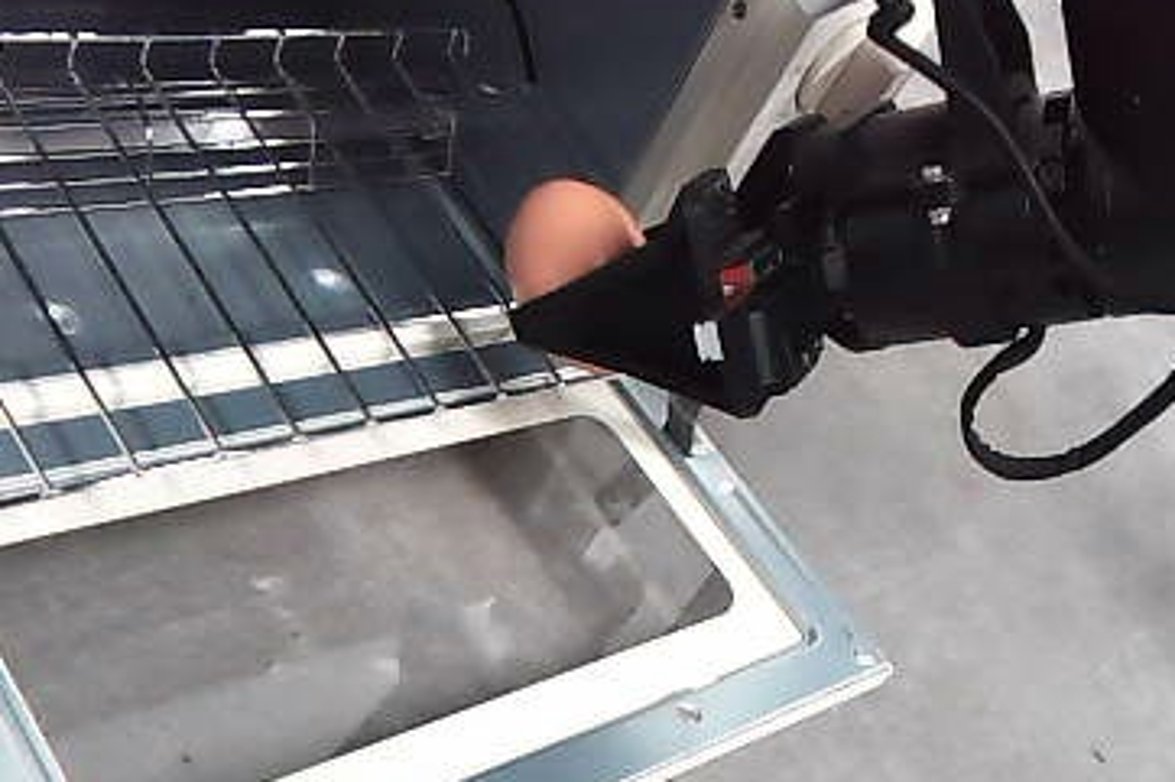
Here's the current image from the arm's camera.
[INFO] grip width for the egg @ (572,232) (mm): 41
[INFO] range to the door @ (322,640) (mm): 453
